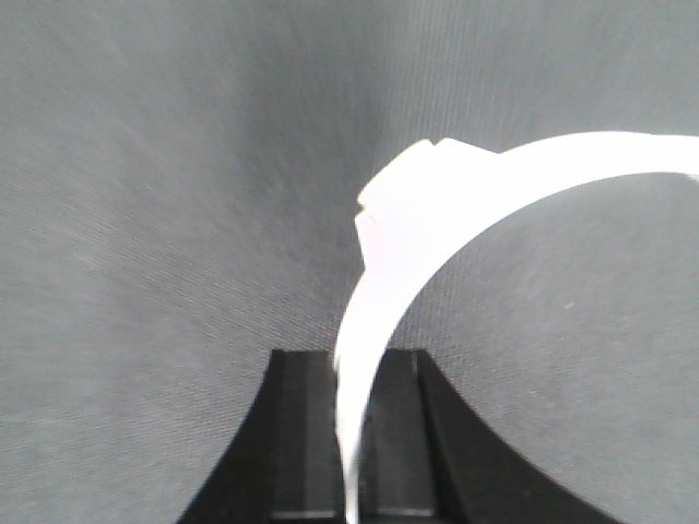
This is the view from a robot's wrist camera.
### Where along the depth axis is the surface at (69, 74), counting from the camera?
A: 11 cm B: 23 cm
B: 23 cm

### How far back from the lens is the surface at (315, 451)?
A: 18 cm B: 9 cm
B: 9 cm

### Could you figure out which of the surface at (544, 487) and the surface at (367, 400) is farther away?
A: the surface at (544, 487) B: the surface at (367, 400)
B: the surface at (367, 400)

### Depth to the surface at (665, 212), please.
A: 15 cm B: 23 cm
B: 23 cm

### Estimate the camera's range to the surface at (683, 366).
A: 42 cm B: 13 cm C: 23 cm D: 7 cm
C: 23 cm

